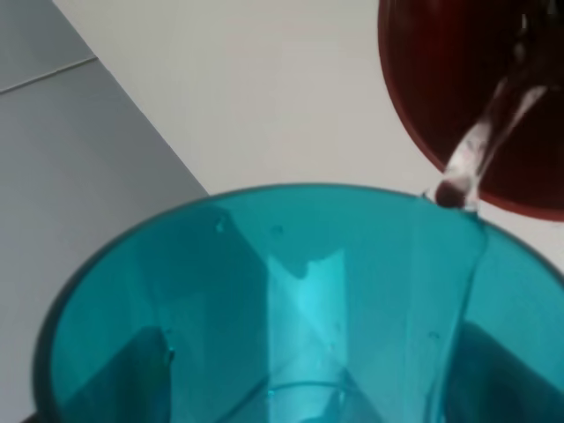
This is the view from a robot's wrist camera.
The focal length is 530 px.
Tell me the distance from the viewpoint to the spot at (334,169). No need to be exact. It's roughly 331 mm from the lens.
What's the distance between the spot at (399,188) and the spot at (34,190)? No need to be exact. About 395 mm apart.
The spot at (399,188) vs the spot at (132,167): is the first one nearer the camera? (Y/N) Y
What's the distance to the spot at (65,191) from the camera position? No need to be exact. About 550 mm.
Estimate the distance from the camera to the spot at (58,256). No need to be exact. 527 mm.
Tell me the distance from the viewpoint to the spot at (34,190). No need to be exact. Maybe 538 mm.
